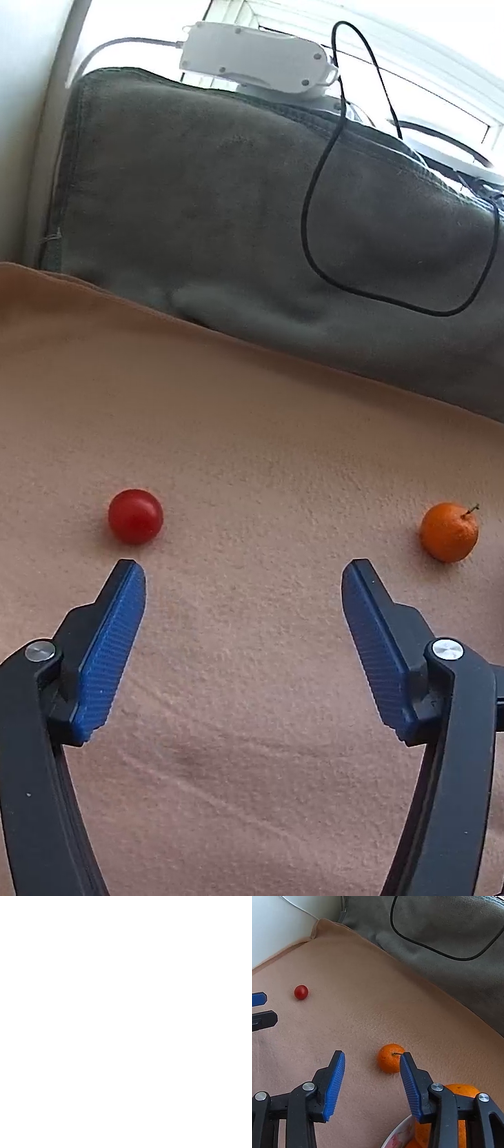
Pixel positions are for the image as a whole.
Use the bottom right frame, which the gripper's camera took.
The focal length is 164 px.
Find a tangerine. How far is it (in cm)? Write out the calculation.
Pixel: (390, 1061)
Opposite edges: (386, 1073), (393, 1043)
Size in pixels = sqrt((393 - 386)^2 + (1073 - 1043)^2) = 31 px
Real size ≈ 3.8 cm
Distance from the camera = focal length * real size / size in pixels = 164 * 3.8 / 31 = 20.1 cm
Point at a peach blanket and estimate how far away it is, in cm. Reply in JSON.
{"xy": [422, 1011], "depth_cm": 25.2}
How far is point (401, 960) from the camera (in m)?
0.293
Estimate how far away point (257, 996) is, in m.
0.188
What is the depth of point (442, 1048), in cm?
21.8
